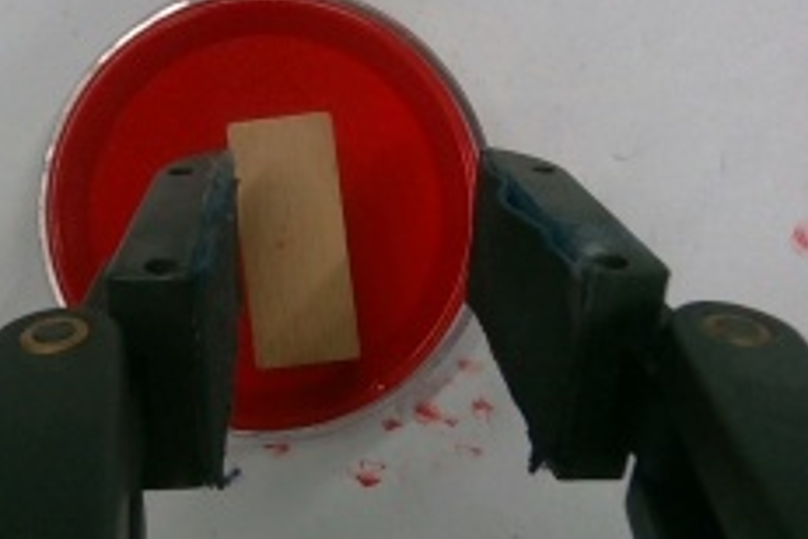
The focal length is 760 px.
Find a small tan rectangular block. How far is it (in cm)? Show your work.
Position in the image: (295, 239)
Endpoints: (277, 117), (307, 363)
Size in pixels = √((307 - 277)² + (363 - 117)²) = 248 px
Physical size ≈ 3.5 cm
Distance = focal length × physical size / size in pixels = 760 × 3.5 / 248 = 10.7 cm
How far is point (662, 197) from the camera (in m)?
0.14
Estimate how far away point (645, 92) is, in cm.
14.1
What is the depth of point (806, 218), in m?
0.14
